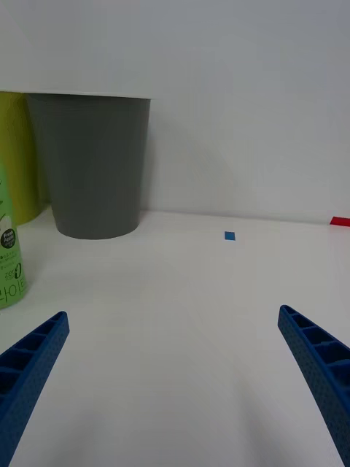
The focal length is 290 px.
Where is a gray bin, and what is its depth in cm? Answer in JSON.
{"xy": [92, 161], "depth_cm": 43.2}
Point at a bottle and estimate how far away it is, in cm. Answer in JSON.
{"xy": [12, 281], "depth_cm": 31.6}
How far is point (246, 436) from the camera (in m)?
0.21
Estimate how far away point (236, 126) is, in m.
0.57
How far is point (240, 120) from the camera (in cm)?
56.1
